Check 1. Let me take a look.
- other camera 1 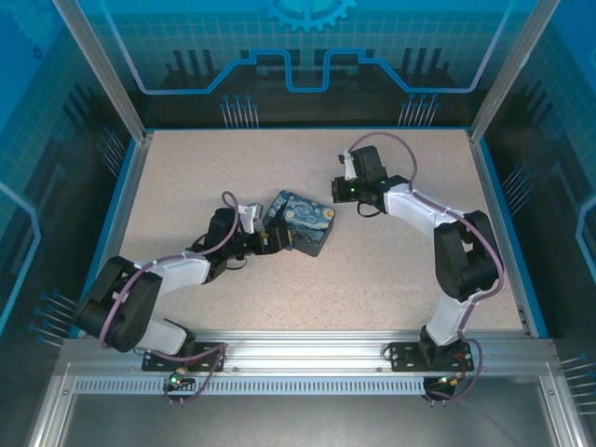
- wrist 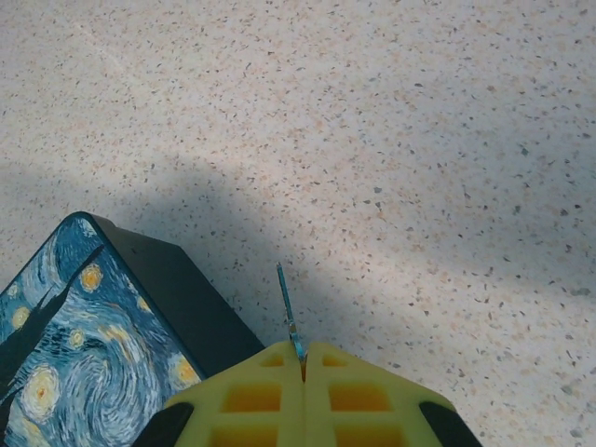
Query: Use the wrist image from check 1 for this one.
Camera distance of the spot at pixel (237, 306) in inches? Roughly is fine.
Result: Approximately 9 inches
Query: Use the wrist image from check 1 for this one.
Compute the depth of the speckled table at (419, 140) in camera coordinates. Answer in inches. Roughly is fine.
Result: Approximately 8 inches
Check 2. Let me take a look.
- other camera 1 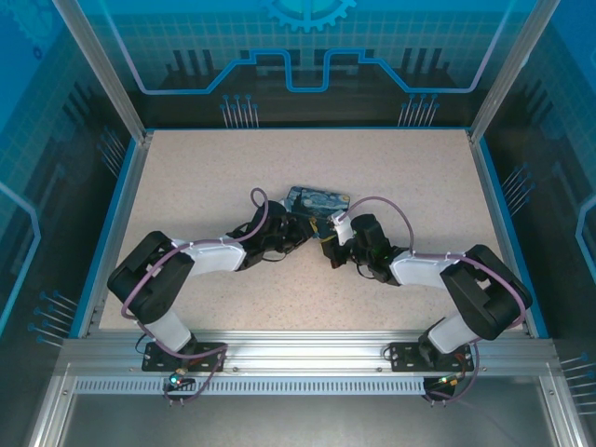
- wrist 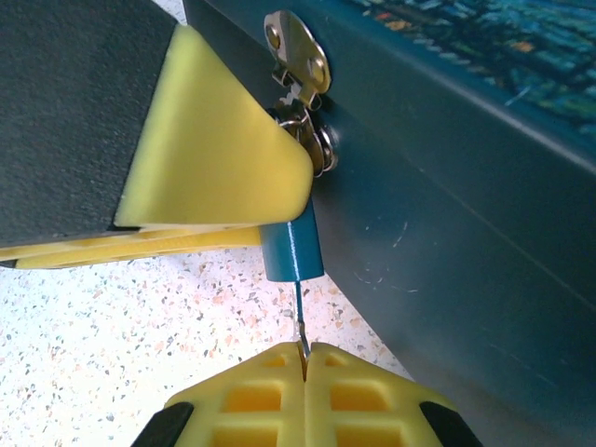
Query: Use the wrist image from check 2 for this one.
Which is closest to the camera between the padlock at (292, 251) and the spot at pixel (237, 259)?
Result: The padlock at (292, 251)
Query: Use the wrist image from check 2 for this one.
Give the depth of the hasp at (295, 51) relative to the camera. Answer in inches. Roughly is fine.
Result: Approximately 3 inches
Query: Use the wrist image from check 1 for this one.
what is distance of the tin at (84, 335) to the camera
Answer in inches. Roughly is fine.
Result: Approximately 6 inches
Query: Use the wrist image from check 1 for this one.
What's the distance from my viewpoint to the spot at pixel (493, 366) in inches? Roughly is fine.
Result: Approximately 7 inches
